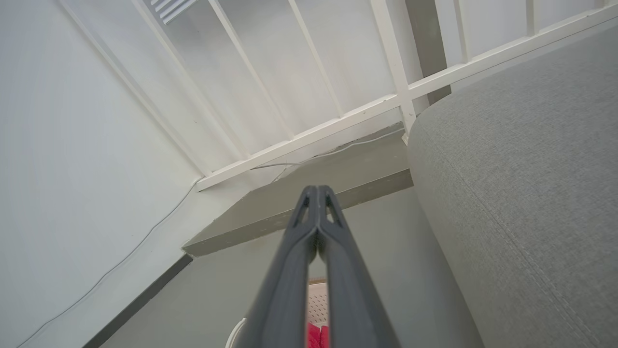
Determine whether the spot at <74, 117> is located at a distance greater than 50in from the camera. Yes or no?
No.
distance camera the spot at <196, 232>
Measure in inches.
Approximately 39.7in.
camera to the spot at <214, 50> distance pls
Measure in inches.
Approximately 36.0in.
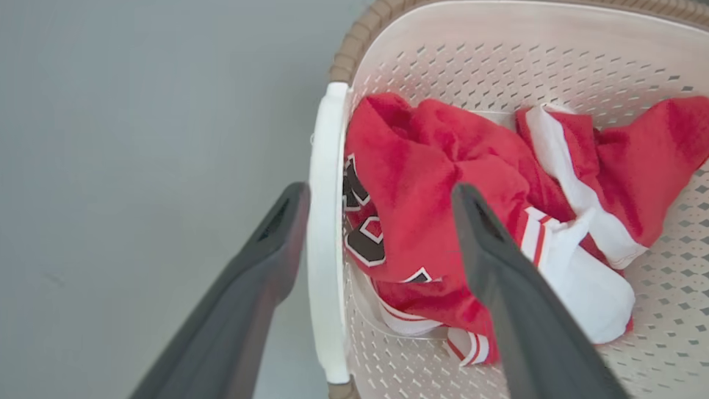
Determine whether the spot at <608, 124> is located at a distance greater than 21in from the camera. Yes or no?
No.
distance camera the spot at <249, 34>
Measure in inches.
Approximately 10.3in.
camera to the spot at <574, 231> distance pls
Measure in inches.
Approximately 7.9in.
